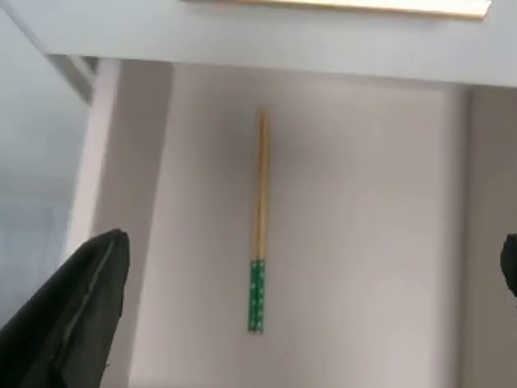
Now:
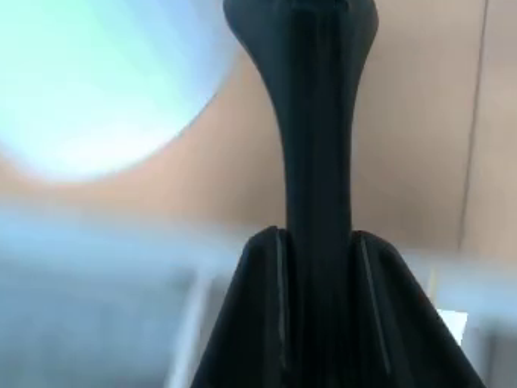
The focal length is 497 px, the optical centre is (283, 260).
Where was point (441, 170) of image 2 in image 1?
out of view
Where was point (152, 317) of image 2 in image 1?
[54, 229]
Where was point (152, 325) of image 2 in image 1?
[54, 238]
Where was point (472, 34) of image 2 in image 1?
out of view
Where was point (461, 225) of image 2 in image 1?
out of view
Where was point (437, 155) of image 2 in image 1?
out of view
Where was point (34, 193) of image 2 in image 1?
out of view
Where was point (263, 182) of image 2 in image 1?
out of view
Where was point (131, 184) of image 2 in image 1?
out of view
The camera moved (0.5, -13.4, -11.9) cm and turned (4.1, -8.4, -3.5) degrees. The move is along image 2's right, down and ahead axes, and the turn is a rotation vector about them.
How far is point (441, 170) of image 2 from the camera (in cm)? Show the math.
In image 1: out of view, so can't triangulate
Depth by eye ≈ 23.8 cm
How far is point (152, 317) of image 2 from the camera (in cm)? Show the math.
In image 1: (54, 229)
Lens distortion: small
With the camera's turn undone = (54, 229) rotated by (-4.1, 8.4, 3.5) degrees = (139, 254)
Parallax in y = 254 - 317 = -63 px
Pixels from centre = 254 - 260 = -6 px
Depth = (focal length * move down - pixels from centre * move ahead) / parallax = (497 * (-13.4) - (-6) * (-11.9)) / (-63) = (-6659.8 - 71.4) / (-63) = -6731.2 / (-63) = 106.8 cm
